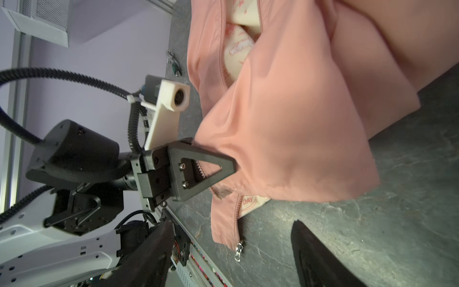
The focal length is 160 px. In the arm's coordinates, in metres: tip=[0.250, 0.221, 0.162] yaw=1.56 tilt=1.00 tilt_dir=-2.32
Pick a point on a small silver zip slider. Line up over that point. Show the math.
Small silver zip slider: pixel (239, 247)
Spot straight below the gripper: (325, 195)
Gap right in the picture ≈ -0.142 m
Gap up in the picture ≈ -0.101 m
Picture right, in the arm's axes = (cos(yaw), sin(yaw)) = (cos(1.56), sin(1.56)) = (0.011, 1.000)
Picture up, in the arm's axes = (-sin(yaw), cos(yaw)) = (-1.000, 0.011)
Move = gap right × picture right + gap up × picture up = -0.142 × (0.011, 1.000) + (-0.101) × (-1.000, 0.011) = (0.099, -0.143) m
Goal = tip + move = (0.250, 0.221) + (0.099, -0.143) = (0.349, 0.078) m
Distance to move = √(0.099² + (-0.143)²) = 0.174 m
Lined up before moving (within 0.02 m)? 0.174 ≥ 0.02, so no
